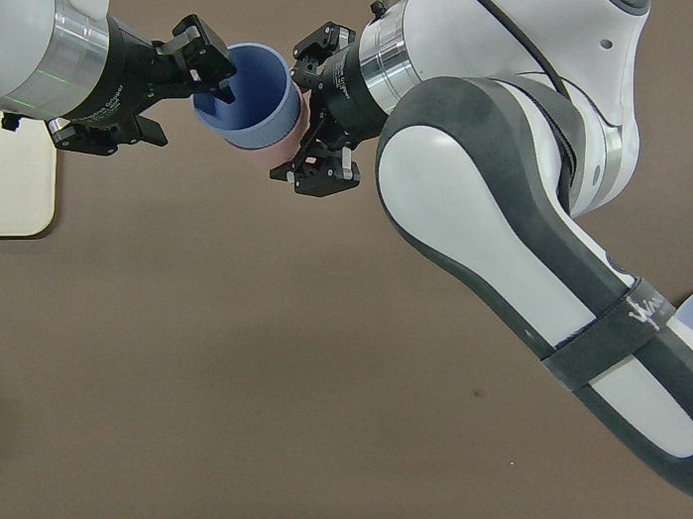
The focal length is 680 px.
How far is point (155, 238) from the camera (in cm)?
85.4
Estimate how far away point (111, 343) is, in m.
0.843
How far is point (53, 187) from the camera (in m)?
0.850
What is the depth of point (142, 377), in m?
0.841
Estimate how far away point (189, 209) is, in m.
0.863
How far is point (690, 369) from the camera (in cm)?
30.4
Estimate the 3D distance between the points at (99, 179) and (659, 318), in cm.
73.0
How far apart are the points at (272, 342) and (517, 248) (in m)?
0.559
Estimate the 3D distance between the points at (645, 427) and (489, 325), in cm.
52.4
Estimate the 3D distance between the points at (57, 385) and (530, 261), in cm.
69.8
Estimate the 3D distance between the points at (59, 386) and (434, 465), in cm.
46.8
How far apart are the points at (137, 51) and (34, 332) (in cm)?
53.6
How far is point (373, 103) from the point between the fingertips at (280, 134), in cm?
16.5
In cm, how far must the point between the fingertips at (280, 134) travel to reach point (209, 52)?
16.9
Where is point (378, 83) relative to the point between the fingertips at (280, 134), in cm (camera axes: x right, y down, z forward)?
8.5, -1.3, -16.7
